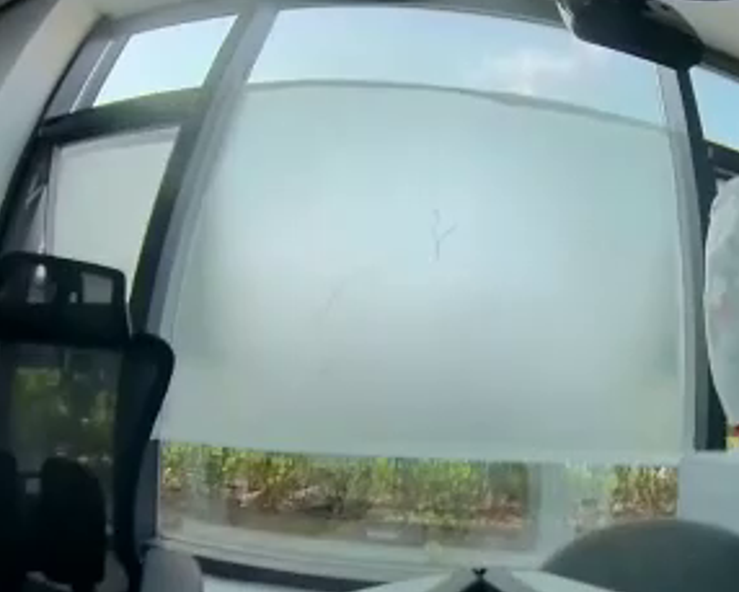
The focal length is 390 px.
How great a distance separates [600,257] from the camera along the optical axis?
1.055 meters

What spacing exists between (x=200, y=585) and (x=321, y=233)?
38.62 inches

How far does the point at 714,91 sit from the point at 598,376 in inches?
57.54

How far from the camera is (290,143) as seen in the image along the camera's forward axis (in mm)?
1363

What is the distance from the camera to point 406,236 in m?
1.179

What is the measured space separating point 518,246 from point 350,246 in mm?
501

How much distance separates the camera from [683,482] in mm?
476

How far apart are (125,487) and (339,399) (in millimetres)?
569

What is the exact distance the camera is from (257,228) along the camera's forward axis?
128.0 centimetres

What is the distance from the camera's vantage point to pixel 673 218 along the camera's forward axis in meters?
1.054

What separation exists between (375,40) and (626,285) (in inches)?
52.01

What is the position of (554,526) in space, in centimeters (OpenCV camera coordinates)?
(50.3, 64.8, 88.0)

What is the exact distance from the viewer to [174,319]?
1238 millimetres

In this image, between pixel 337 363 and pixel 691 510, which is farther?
pixel 337 363

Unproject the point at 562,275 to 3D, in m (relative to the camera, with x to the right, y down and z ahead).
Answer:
(0.559, -0.077, 1.059)

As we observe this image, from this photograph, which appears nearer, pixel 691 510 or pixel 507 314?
pixel 691 510

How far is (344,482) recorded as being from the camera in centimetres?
102.6

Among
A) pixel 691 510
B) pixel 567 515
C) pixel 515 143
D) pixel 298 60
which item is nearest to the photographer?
pixel 691 510

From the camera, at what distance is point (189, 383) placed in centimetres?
116.8

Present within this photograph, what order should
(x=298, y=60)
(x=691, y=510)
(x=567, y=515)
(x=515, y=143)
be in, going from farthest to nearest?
(x=298, y=60)
(x=515, y=143)
(x=567, y=515)
(x=691, y=510)

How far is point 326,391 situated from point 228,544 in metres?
0.568

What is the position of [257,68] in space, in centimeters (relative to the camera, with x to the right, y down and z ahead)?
(-47.0, -90.4, 152.5)

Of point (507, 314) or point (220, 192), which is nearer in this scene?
point (507, 314)
